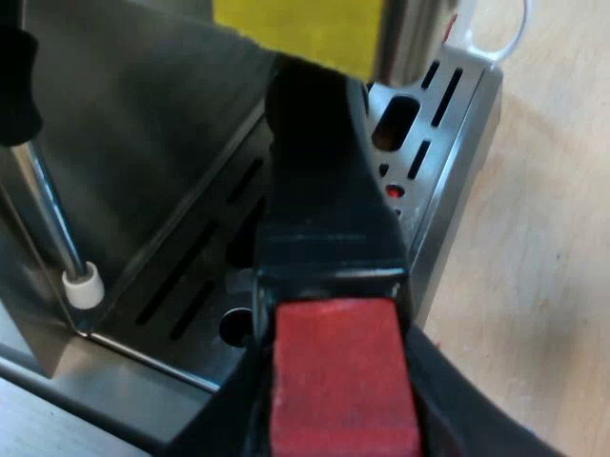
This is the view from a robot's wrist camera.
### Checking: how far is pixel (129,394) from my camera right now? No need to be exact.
Measured from the camera, pixel (129,394) is 9 inches away.

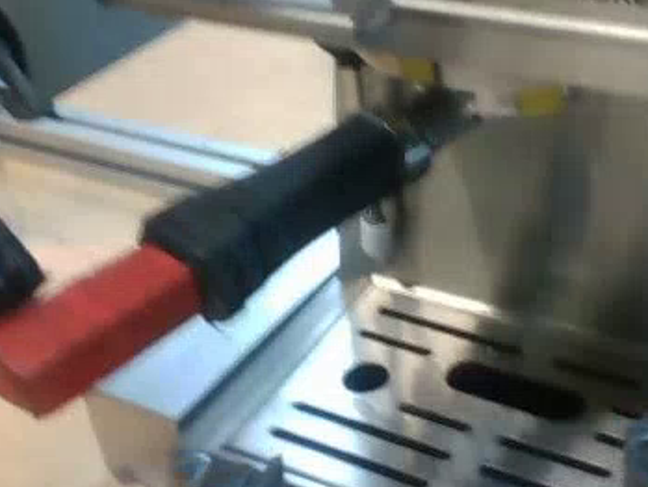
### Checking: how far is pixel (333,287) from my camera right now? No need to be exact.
Measured from the camera, pixel (333,287) is 20 inches away.

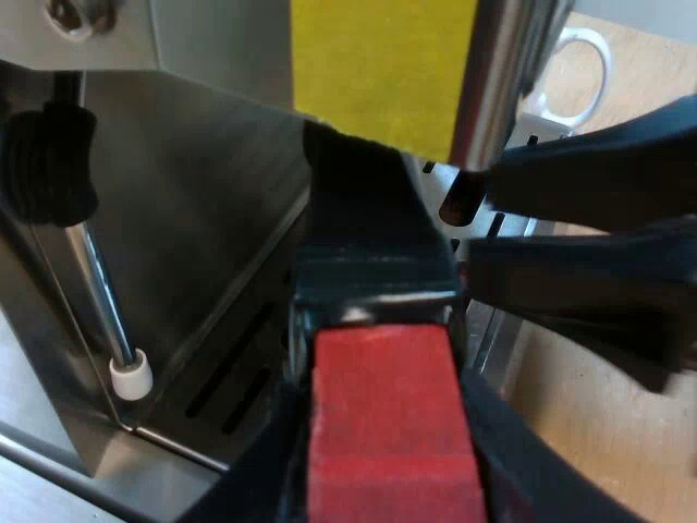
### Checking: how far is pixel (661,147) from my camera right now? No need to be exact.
Measured from the camera, pixel (661,147) is 8 inches away.

